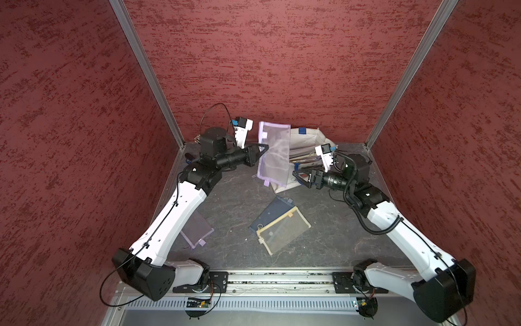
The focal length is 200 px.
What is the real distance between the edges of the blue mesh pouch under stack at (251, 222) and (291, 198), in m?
0.227
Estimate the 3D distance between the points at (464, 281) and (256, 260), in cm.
62.4
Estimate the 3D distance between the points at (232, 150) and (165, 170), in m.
0.711
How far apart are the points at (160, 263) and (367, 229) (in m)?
0.487
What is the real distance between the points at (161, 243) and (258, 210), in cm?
57.5
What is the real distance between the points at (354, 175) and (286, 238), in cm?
46.5
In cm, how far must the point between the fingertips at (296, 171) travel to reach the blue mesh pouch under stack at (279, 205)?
31.4
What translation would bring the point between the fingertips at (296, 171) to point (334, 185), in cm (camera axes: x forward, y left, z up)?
-8.1, -10.8, -4.1
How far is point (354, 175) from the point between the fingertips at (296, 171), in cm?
21.0
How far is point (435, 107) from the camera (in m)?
0.782
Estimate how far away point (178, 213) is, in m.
0.441
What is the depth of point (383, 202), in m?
0.530
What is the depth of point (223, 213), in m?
0.947
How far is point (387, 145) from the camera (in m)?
1.105
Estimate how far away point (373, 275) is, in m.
0.612
